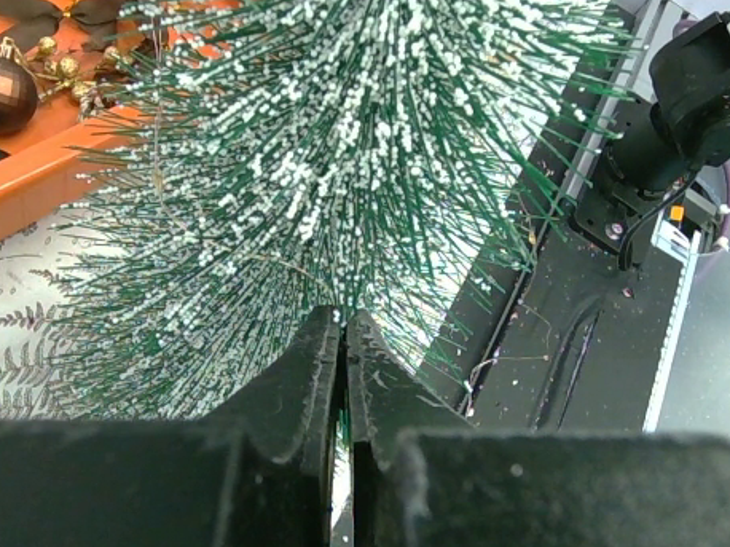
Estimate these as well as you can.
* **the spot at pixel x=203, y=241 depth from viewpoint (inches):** 5.7
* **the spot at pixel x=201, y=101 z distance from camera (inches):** 5.0
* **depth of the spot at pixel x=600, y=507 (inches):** 1.3
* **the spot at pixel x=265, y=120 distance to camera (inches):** 4.9
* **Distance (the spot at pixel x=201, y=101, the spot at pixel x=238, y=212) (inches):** 1.0
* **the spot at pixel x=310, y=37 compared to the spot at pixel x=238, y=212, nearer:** spot at pixel x=310, y=37
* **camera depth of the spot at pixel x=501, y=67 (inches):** 4.7
